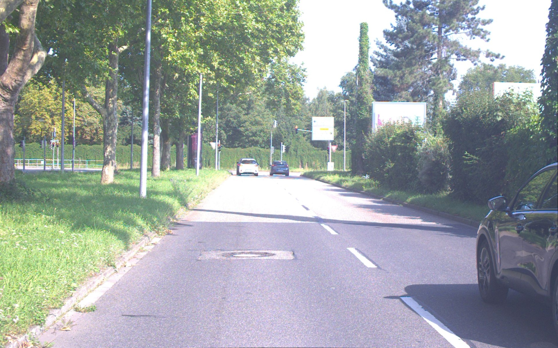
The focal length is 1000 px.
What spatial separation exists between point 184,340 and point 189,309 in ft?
5.61

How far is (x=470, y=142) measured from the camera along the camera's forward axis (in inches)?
1135

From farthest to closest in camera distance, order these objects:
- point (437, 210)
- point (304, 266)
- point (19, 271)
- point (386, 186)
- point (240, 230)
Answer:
point (386, 186) → point (437, 210) → point (240, 230) → point (304, 266) → point (19, 271)

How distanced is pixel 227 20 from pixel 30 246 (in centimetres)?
2710

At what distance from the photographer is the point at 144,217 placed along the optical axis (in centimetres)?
1887

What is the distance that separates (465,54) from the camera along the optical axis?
76335mm

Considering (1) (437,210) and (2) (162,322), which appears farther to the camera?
(1) (437,210)

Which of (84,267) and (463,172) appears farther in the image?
(463,172)

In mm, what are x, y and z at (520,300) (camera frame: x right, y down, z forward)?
(2386, 1264, 9742)

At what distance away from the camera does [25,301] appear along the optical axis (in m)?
8.69

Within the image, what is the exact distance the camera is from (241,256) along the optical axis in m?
15.7

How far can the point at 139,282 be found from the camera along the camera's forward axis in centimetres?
1225

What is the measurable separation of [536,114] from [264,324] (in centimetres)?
1542

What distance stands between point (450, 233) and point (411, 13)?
55.9 meters

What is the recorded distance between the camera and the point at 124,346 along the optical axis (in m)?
8.16

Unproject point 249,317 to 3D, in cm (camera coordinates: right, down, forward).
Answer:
(-26, 140, 953)

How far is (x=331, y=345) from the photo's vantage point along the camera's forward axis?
8.22 metres

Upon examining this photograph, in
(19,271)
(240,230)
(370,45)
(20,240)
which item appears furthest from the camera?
(370,45)

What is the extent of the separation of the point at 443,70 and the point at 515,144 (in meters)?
55.0

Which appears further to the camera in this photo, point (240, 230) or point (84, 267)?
point (240, 230)

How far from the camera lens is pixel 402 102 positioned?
70122 mm

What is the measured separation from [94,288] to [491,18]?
217 feet

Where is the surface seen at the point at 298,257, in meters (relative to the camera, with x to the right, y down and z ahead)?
(0.34, 1.34, 15.40)
